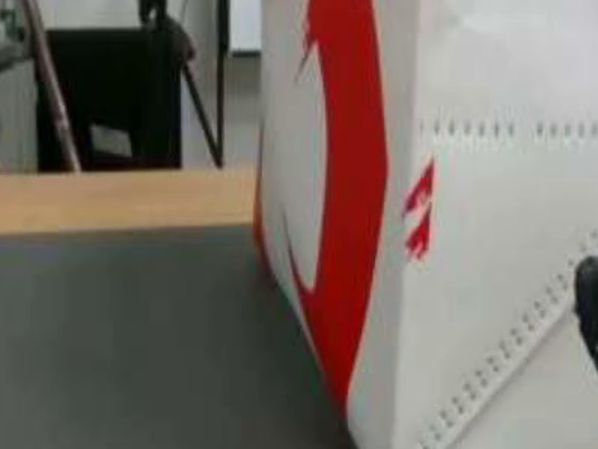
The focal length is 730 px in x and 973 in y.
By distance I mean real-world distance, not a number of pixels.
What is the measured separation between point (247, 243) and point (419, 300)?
0.321 m

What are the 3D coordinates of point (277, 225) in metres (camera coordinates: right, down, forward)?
(-0.012, 0.000, 0.378)

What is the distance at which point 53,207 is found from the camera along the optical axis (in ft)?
2.121

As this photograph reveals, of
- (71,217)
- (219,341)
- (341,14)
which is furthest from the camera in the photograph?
(71,217)

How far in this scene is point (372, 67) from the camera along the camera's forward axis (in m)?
0.249

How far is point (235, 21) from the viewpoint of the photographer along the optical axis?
2.575m

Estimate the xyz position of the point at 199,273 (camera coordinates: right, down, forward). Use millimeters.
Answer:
(-66, 24, 477)

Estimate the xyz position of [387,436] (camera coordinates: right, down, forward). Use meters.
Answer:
(0.028, 0.051, 0.240)

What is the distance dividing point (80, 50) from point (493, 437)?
2.635 metres

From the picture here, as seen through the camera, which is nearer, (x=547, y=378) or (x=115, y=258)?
(x=547, y=378)

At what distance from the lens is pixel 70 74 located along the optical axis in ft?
8.784

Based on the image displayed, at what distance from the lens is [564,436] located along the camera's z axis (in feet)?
0.814

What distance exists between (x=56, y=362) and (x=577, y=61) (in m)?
0.246

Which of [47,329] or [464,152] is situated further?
[47,329]

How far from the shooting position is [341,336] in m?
0.283

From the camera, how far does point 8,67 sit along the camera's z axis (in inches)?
81.46

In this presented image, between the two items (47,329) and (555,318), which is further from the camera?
(47,329)

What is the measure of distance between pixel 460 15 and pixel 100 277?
1.009ft

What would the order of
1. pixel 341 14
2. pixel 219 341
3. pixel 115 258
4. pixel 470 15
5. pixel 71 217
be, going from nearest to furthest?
pixel 470 15, pixel 341 14, pixel 219 341, pixel 115 258, pixel 71 217

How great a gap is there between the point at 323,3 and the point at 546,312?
118 millimetres

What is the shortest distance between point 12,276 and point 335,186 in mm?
267

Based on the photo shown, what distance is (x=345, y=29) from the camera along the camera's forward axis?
26.7 cm

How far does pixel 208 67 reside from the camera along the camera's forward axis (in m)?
2.733
